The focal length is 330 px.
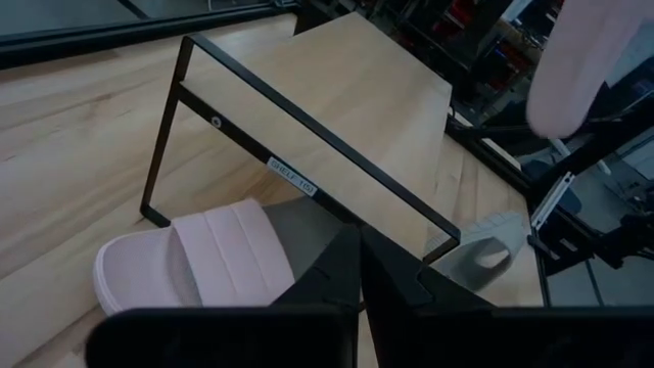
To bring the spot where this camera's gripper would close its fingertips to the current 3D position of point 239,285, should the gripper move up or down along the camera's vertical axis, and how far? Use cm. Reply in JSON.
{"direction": "down", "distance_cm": 5.5}

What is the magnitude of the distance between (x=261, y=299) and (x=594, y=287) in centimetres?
381.0

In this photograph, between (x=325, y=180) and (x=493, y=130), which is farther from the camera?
(x=493, y=130)

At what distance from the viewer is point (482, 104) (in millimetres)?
3331

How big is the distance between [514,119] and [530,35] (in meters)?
0.698

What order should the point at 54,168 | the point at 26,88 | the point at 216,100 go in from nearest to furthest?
the point at 216,100, the point at 54,168, the point at 26,88

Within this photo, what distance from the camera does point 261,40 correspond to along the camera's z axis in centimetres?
63.0

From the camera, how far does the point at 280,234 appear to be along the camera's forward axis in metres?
0.293

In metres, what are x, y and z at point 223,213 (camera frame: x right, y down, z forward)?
(-0.089, 0.022, 0.278)

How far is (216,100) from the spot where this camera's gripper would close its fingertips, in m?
0.158

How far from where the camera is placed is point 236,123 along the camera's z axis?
0.223m

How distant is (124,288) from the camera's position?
230 mm

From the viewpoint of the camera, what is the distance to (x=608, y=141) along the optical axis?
0.696 metres

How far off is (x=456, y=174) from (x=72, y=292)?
0.661m

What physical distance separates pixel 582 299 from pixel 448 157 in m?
2.950

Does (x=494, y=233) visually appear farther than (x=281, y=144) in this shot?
Yes

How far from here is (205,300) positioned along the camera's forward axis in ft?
0.775

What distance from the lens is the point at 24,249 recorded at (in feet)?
0.794

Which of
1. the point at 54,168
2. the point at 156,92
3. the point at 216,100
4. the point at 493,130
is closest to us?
the point at 216,100

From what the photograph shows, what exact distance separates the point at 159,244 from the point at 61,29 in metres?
0.304

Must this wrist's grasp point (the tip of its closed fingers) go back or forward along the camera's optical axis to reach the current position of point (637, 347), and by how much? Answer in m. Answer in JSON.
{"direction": "back", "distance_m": 0.075}

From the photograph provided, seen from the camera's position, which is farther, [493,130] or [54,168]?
[493,130]

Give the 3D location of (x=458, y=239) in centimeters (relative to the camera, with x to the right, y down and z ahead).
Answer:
(7.7, 3.1, 19.8)

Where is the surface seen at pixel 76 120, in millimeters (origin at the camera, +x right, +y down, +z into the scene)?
(-254, -68, 329)

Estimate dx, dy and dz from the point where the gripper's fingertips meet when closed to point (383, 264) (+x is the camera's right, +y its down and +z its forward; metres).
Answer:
(0.003, -0.001, -0.032)

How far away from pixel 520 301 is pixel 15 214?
64.1 cm

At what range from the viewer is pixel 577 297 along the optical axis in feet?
8.978
